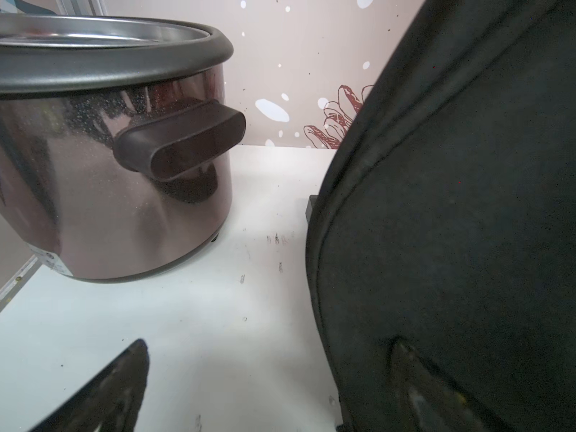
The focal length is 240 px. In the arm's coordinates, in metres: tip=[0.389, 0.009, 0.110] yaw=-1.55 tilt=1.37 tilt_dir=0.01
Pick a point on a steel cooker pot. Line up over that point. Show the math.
Steel cooker pot: pixel (77, 111)
Going straight down, the gripper lands at: (264, 424)
Offset right in the image ≈ -0.095 m
Offset up in the image ≈ 0.078 m
Image right, in the arm's axes = (cos(yaw), sin(yaw)) = (cos(-1.55), sin(-1.55)) = (0.021, -1.000)
Image up, in the arm's axes = (-sin(yaw), cos(yaw)) = (1.000, 0.021)
Move = offset right * image right + offset up * image up = -0.095 * (0.021, -1.000) + 0.078 * (1.000, 0.021) = (0.076, 0.097) m
Goal = tip + move = (0.389, 0.009) + (0.076, 0.097) = (0.465, 0.106) m
Distance to move = sqrt(0.076^2 + 0.097^2) = 0.123 m
Lined up to begin with (within 0.02 m)? 0.123 >= 0.02, so no
